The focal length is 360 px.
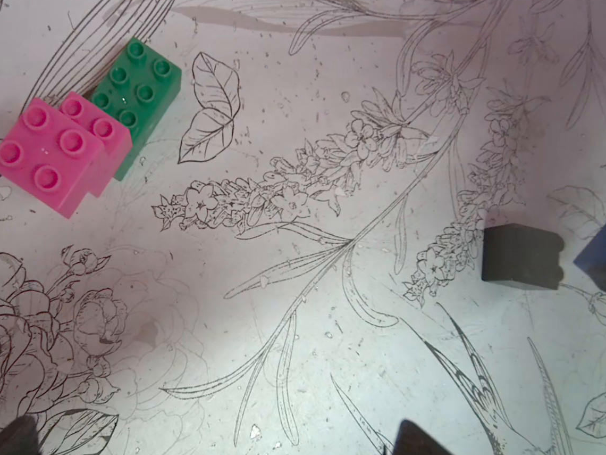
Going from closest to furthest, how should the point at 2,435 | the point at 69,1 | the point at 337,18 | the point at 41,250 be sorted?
the point at 2,435, the point at 41,250, the point at 69,1, the point at 337,18

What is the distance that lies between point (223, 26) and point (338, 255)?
0.148 metres

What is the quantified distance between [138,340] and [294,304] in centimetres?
8.8

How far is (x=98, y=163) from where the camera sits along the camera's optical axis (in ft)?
0.440

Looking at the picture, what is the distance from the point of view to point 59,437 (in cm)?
15.3

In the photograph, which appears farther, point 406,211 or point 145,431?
point 406,211

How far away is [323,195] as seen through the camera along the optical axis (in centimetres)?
22.4

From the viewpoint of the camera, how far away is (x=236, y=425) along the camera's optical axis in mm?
186

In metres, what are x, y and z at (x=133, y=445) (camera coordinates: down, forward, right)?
(0.104, 0.165, -0.085)

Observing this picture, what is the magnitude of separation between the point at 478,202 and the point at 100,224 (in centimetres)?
23.4

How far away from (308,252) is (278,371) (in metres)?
0.065

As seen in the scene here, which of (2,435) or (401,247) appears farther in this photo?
(401,247)

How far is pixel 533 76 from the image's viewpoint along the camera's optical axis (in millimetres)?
295

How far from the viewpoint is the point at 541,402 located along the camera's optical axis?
25.5cm

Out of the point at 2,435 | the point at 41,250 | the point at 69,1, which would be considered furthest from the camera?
the point at 69,1

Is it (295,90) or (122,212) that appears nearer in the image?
(122,212)

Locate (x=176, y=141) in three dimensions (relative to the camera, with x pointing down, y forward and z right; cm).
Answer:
(-4.6, 19.7, -7.3)

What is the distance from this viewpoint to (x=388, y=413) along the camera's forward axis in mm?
218

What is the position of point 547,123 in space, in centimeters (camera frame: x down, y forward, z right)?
(-6.5, 29.2, 16.0)

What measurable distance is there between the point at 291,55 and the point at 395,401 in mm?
203

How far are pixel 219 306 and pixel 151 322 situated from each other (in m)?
0.038

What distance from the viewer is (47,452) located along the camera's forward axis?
15.0 cm

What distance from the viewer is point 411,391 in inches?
8.86
